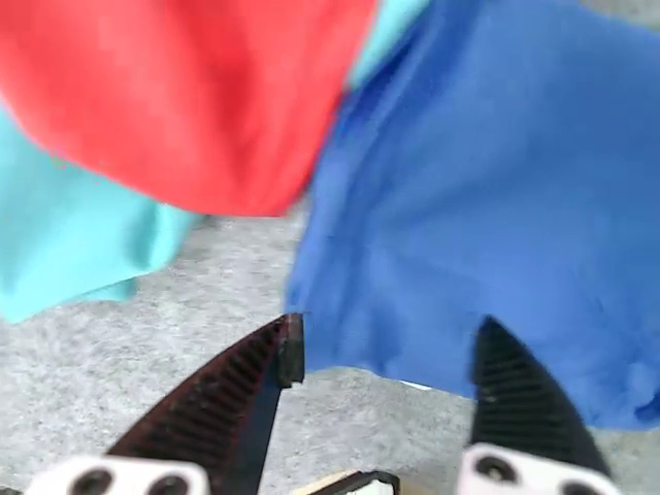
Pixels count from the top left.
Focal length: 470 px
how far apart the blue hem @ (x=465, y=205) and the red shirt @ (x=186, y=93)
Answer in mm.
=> That's roughly 104 mm.
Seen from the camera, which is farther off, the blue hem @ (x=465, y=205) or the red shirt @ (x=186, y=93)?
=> Probably the blue hem.
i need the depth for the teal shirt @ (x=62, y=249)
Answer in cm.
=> 14.1 cm or so.
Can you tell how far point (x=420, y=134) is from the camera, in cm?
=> Depth: 15.8 cm.
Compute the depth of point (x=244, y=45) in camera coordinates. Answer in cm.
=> That's 12.1 cm.
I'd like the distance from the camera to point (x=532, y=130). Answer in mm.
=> Close to 158 mm.
